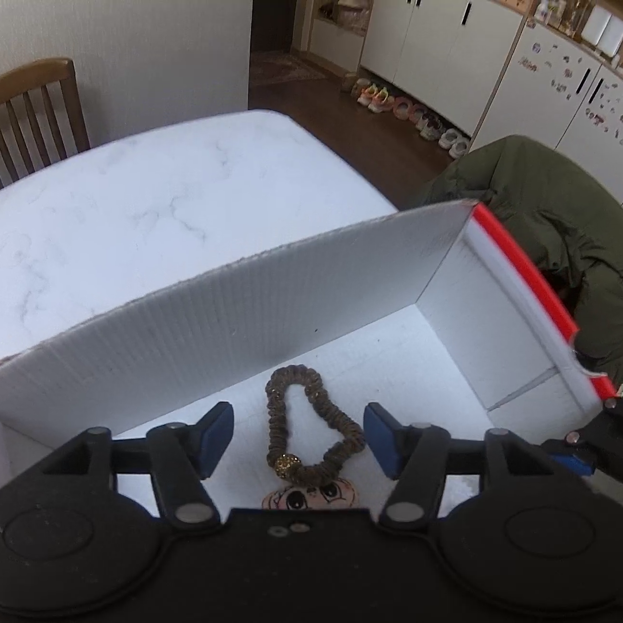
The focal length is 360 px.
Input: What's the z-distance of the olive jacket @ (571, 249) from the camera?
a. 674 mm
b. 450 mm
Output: b.
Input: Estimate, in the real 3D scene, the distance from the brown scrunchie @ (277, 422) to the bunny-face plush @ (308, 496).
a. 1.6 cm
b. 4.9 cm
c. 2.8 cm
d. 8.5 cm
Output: b.
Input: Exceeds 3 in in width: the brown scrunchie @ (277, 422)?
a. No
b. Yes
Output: a.
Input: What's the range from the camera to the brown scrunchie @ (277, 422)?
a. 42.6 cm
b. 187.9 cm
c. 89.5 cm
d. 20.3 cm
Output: d.
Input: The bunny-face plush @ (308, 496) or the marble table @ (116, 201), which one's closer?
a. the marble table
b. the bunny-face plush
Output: b.
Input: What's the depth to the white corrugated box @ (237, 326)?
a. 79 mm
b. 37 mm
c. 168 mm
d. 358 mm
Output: c.
